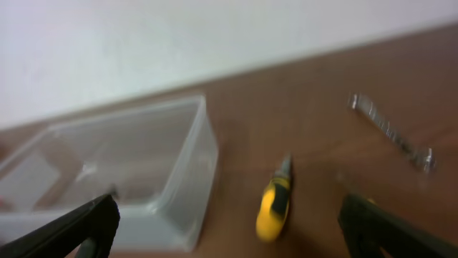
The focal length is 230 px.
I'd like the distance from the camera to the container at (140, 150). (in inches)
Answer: Depth: 16.2 inches.
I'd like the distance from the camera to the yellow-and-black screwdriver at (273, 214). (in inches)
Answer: Depth: 9.0 inches.
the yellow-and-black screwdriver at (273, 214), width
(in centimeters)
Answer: Close to 2.7 centimeters.
